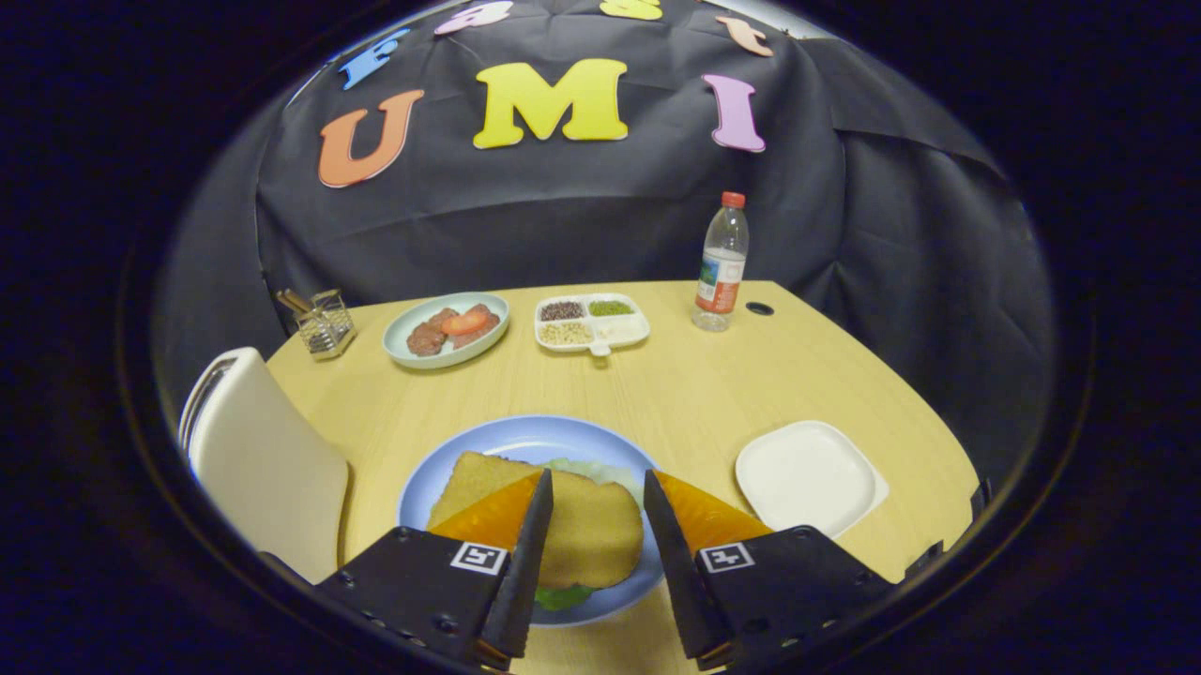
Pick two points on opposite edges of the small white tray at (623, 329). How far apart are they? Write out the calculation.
Physical size: about 16.8 cm
Edges: (534, 328), (648, 321)
Size in the image = sqrt((648 - 534)^2 + (328 - 321)^2) = 114 px
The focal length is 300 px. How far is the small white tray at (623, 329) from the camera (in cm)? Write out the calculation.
Distance = focal length * physical size / size in the image = 300 * 16.8 / 114 = 44.2 cm
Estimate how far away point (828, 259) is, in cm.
74.8
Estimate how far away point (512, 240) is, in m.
0.637
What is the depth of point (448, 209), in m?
0.558
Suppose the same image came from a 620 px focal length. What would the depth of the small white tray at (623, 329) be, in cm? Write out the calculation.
Distance = focal length * physical size / size in the image = 620 * 16.8 / 114 = 91.4 cm
